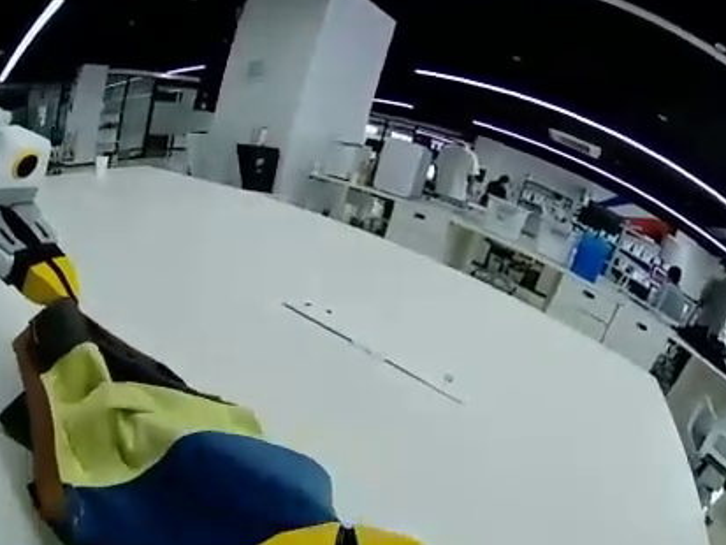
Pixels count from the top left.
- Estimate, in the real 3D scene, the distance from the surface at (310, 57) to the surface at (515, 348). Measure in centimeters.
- Just about 269.6 centimeters.
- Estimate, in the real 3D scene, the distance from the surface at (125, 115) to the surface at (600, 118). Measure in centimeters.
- Just about 689.6 centimeters.
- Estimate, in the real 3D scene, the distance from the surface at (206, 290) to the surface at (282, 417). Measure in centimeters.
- Just about 27.6 centimeters.
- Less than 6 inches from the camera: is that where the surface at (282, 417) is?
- no
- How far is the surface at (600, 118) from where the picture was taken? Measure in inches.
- Somewhere near 148.9 inches.
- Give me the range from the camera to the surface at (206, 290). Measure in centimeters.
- Roughly 51.5 centimeters.
